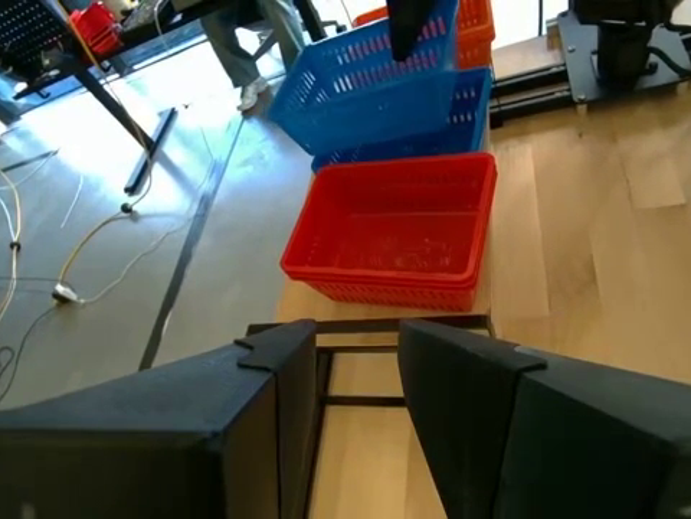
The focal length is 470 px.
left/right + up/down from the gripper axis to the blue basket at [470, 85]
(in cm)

13.3 cm to the right / 6.4 cm up.

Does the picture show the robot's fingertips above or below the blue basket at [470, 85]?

Below.

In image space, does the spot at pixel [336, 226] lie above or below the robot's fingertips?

Above.

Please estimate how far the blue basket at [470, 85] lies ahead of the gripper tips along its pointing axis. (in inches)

About 14.4 in.

